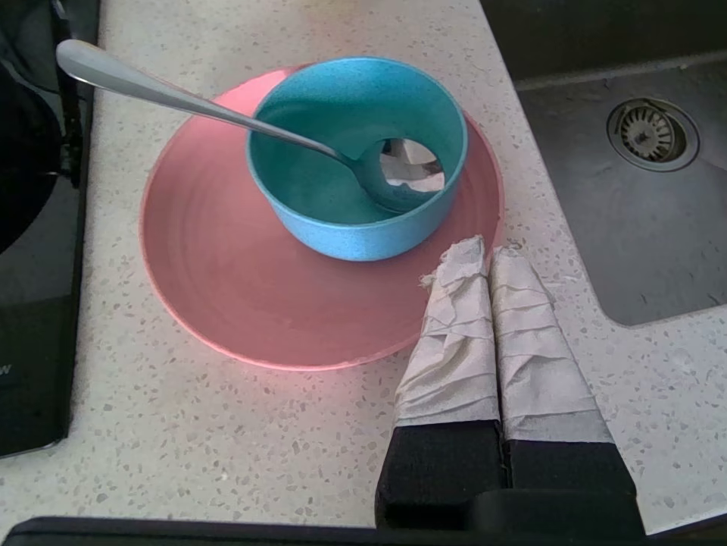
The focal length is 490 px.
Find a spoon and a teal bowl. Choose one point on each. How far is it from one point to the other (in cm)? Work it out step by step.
Spoon: pixel (400, 179), depth ≈ 27.3 cm
Teal bowl: pixel (354, 101), depth ≈ 29.7 cm
Offset across the image ≈ 6.0 cm
Depth offset = 29.7 − 27.3 = 2.4 cm
Distance = √(offset across the image² + depth offset²) = √(6.0² + 2.4²) = 6.5 cm
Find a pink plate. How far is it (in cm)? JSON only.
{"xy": [297, 309], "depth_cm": 26.6}
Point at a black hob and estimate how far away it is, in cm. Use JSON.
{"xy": [17, 103], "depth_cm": 31.0}
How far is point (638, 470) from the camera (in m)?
0.255
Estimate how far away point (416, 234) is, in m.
0.259
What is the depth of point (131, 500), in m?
0.234
